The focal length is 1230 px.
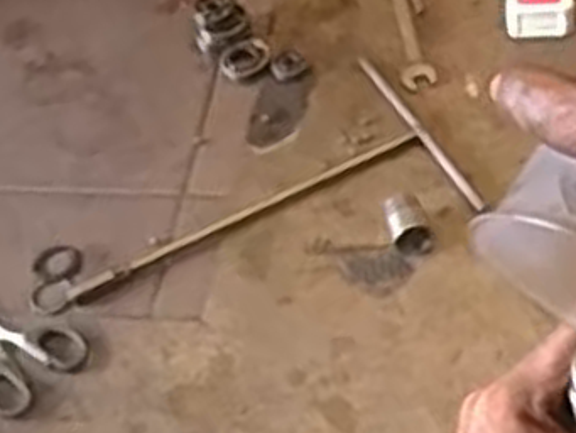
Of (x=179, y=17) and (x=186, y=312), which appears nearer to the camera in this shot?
(x=186, y=312)

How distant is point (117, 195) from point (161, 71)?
0.15m

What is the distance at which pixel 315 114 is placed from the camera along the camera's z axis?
107.9cm

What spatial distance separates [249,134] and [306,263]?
15.6cm

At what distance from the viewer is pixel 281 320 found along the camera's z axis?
945 mm

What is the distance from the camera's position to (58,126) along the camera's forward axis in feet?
3.66

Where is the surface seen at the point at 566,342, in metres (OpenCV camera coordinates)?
(0.101, 0.046, 0.437)

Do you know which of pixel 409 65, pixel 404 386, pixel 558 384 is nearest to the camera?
pixel 558 384

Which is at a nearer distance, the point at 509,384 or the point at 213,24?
the point at 509,384

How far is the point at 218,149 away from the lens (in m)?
1.07

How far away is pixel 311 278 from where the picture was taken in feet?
3.17

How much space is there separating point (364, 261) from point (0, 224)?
31.2 cm

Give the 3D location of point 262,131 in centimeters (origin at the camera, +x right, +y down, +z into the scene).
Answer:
(-2.2, -7.4, 107.8)

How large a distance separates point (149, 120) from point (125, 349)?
24.4 cm

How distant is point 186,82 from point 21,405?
35.0 cm

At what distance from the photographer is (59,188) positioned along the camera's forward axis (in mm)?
1067

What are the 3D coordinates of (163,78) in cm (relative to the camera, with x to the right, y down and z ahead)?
(-11.3, -12.6, 113.8)

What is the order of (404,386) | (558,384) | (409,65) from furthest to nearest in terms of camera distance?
(409,65) > (404,386) > (558,384)

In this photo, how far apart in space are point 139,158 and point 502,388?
0.68 meters

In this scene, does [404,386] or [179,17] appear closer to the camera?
[404,386]

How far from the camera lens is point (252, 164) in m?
1.05

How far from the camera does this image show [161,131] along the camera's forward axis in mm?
1095

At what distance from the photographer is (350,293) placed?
0.95m
